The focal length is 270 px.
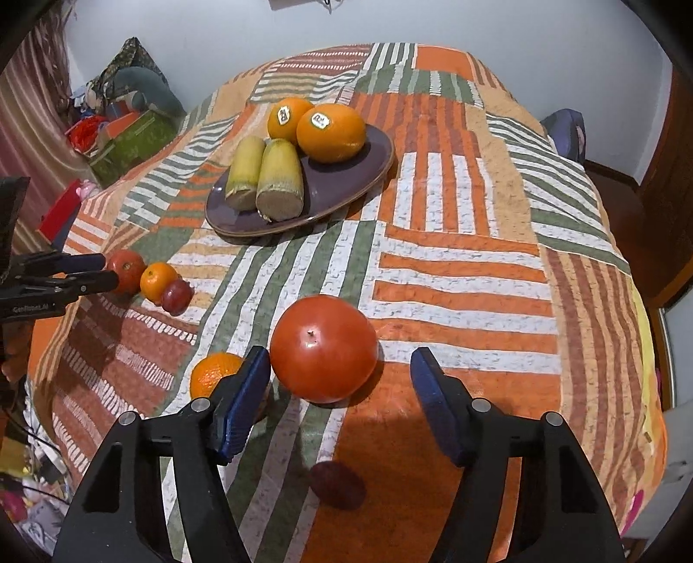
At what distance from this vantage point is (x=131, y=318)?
0.183 metres

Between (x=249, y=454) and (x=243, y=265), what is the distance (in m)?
0.130

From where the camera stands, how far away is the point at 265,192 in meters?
0.183

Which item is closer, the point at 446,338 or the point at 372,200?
the point at 446,338

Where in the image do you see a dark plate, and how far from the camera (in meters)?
(347, 182), 0.218 meters

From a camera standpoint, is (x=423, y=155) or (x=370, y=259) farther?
(x=423, y=155)

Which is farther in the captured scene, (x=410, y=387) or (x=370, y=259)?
(x=370, y=259)

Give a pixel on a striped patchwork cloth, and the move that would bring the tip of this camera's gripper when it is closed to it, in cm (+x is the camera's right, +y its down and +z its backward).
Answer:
[455,260], offset (7.5, -5.4, -3.3)

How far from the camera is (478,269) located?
0.154m

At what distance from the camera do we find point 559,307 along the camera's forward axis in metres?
0.126

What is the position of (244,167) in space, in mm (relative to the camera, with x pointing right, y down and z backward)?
(-90, -115, -228)

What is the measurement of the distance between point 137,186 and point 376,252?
403 mm

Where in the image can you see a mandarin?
(157, 282)

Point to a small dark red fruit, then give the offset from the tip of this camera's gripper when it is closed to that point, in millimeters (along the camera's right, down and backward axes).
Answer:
(176, 296), offset (-122, -30, -45)

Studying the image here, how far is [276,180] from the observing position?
0.617 ft

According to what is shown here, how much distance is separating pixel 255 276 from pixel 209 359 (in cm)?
7.4

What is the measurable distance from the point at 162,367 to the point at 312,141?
0.220m

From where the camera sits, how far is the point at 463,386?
81 mm

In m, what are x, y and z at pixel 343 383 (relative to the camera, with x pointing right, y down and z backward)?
(0.002, 0.039, -0.105)

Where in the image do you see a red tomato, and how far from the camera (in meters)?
(126,269), 0.198 meters

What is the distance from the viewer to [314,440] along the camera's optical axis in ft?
0.371

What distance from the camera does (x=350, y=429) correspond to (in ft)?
0.376
